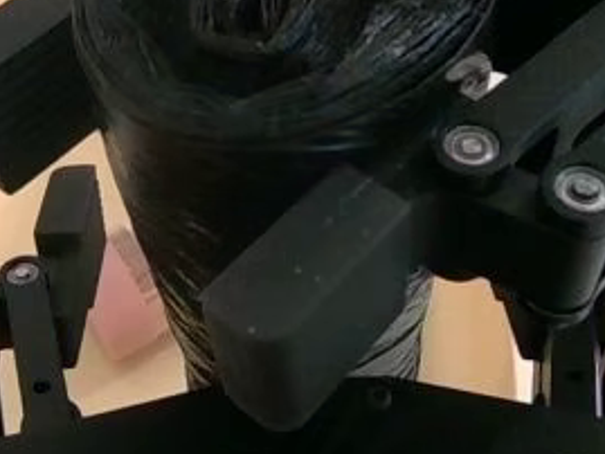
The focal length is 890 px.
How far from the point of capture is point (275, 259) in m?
0.088

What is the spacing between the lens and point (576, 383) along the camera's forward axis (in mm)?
136

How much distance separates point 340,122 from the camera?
0.089m

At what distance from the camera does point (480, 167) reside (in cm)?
9.0

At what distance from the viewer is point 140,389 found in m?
0.369

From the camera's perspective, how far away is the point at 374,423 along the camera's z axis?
118 millimetres

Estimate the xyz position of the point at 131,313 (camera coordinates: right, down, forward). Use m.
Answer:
(-0.071, 0.035, 0.372)

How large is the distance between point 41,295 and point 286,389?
0.297ft

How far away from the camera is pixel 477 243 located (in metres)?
0.098

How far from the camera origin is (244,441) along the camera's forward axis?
11.7 cm

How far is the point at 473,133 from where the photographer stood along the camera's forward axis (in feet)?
0.300

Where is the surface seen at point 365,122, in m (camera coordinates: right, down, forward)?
(0.006, -0.011, 0.091)

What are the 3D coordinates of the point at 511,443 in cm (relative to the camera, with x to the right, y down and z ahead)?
(2.6, 2.7, 11.7)
